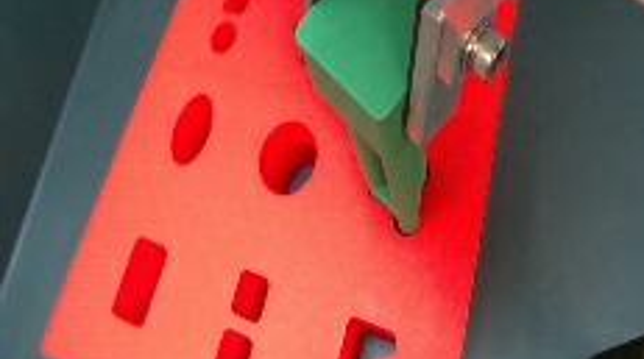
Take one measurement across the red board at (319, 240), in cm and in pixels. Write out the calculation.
Actual size ~ 23.4 cm
Endpoints: (114, 159), (469, 300)
Size in the image = sqrt((469 - 114)**2 + (300 - 159)**2) = 382 px
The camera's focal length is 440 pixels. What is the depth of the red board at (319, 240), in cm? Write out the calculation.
Distance from the camera = focal length * actual size / size in the image = 440 * 23.4 / 382 = 27.0 cm
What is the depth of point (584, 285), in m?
0.258
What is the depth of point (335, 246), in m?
0.243
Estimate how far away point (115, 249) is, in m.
0.270
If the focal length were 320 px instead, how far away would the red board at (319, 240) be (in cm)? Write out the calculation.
Distance from the camera = focal length * actual size / size in the image = 320 * 23.4 / 382 = 19.6 cm
